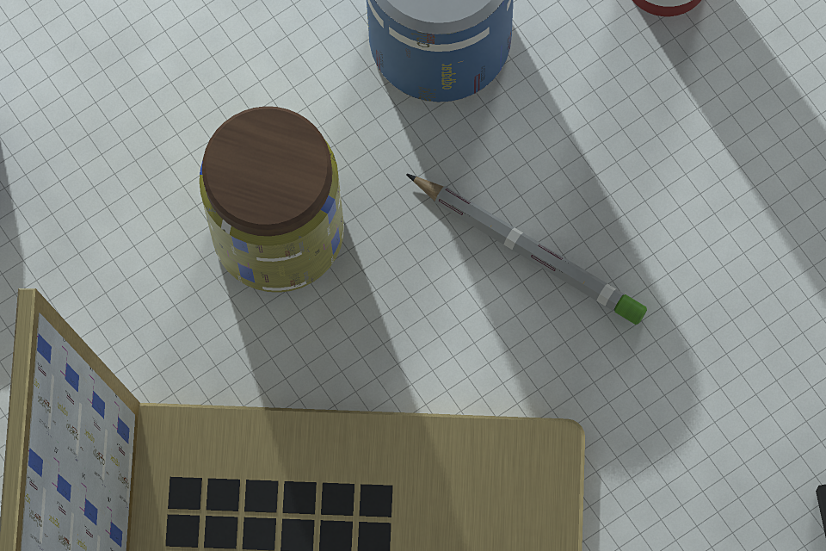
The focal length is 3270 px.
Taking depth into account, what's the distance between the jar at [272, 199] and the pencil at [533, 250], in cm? 16
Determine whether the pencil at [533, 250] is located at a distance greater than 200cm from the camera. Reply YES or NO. NO
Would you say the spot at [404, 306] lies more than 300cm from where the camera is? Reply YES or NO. NO
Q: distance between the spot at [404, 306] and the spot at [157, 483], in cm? 16
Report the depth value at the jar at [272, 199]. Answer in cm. 156
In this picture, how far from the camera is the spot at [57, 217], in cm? 168
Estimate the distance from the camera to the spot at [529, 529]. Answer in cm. 162
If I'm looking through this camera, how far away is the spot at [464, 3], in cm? 159
